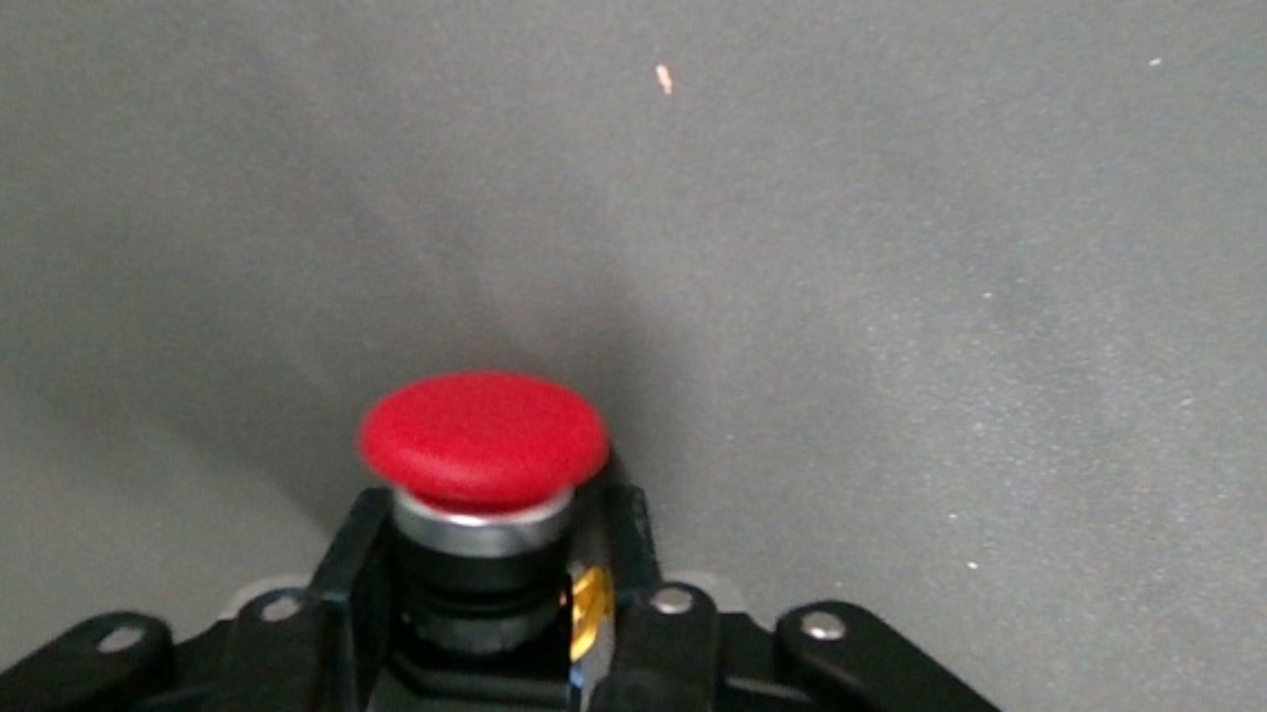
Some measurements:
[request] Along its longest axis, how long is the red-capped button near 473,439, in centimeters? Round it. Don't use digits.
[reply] Four centimetres.
